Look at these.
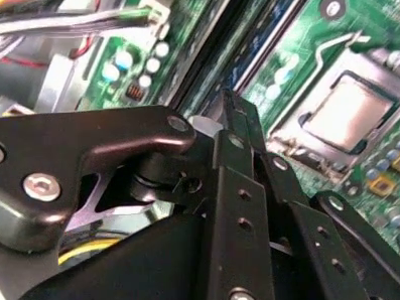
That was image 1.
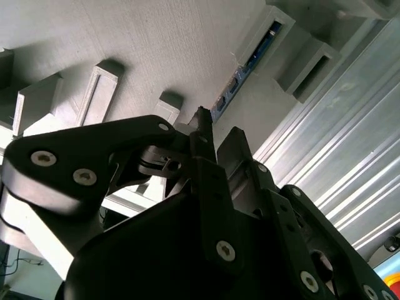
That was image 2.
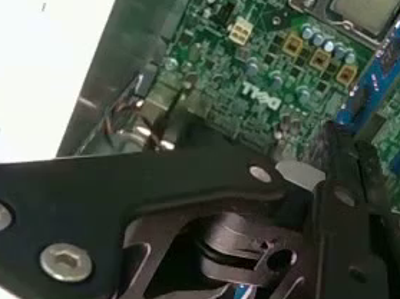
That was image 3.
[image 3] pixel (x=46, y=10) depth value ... 209 mm
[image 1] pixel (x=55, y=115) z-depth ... 97 mm
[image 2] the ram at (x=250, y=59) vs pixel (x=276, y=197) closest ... Pixel (x=276, y=197)
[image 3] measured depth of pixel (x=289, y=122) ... 359 mm
